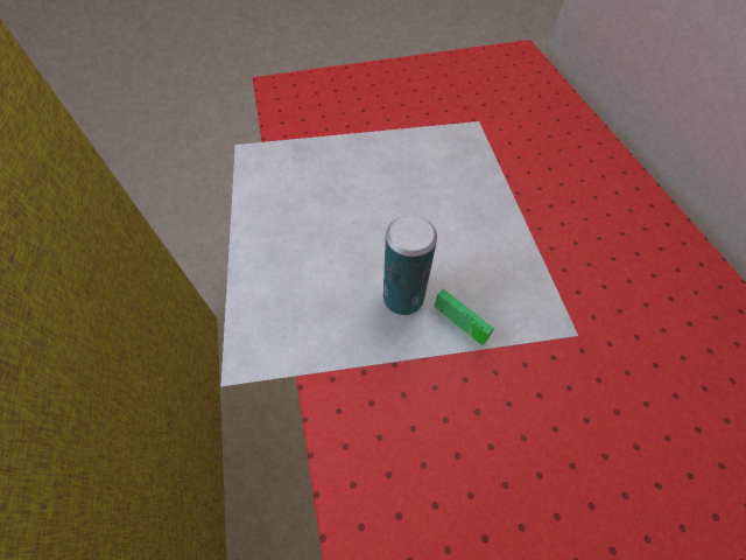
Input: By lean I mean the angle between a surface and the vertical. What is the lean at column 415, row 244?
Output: 88°
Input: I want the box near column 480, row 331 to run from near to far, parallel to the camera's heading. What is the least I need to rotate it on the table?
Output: 45°
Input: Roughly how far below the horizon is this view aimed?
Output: 57°
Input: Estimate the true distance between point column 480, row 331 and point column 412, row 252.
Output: 142 mm
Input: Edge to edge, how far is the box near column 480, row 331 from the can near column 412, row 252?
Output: 14 mm
